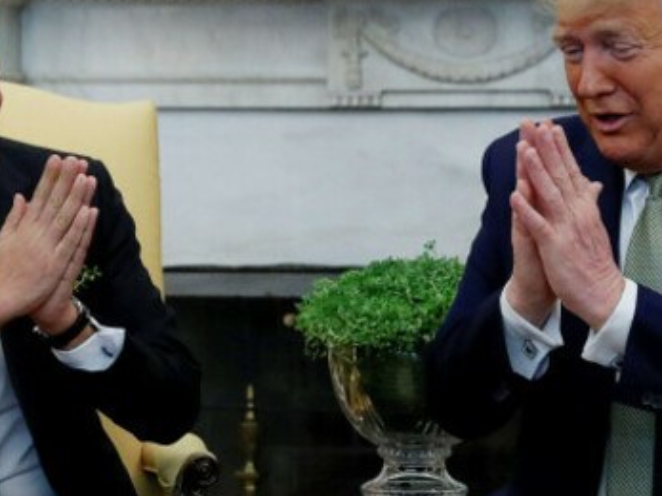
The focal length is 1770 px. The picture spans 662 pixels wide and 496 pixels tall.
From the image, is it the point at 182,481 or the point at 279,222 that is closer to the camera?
the point at 182,481

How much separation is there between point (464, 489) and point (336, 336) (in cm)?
36

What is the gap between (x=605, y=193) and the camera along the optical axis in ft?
7.63

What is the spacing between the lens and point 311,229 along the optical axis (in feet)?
14.7

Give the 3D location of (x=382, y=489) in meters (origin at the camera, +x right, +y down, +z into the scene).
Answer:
(0.09, 0.42, 3.07)

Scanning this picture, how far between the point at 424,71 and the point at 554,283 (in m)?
2.35

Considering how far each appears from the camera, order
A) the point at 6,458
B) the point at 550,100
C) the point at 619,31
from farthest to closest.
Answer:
the point at 550,100 → the point at 6,458 → the point at 619,31

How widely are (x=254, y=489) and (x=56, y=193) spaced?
2.07m

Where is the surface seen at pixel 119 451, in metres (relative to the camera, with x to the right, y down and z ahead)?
(-0.36, 0.34, 2.98)

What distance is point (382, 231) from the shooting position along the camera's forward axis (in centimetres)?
446

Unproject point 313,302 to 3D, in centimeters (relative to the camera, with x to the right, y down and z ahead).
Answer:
(-3, 10, 314)

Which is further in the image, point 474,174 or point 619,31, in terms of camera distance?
point 474,174

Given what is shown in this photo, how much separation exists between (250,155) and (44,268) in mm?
2127

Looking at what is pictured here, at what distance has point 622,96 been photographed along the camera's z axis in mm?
2206

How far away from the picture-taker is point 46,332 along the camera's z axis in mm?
2480

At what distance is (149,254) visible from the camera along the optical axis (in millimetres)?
3071

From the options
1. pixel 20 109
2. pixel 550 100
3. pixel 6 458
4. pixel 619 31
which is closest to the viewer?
pixel 619 31

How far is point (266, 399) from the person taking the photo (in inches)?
174

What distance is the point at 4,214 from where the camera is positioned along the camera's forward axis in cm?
267

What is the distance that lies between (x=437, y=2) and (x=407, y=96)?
0.25 metres

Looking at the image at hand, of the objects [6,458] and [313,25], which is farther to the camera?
[313,25]

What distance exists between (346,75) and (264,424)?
0.90 m

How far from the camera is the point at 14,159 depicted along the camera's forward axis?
9.04ft
